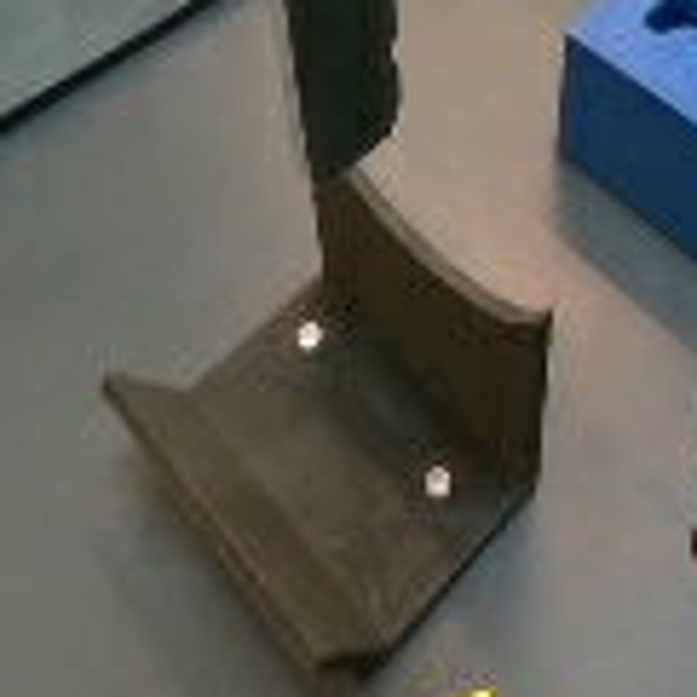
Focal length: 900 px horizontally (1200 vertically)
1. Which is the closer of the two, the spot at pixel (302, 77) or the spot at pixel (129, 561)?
the spot at pixel (302, 77)
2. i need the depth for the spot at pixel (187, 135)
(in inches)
about 18.0 inches
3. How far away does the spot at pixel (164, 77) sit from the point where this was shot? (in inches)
about 19.0 inches
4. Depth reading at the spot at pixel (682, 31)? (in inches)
about 15.1 inches
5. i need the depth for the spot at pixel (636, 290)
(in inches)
about 15.0 inches
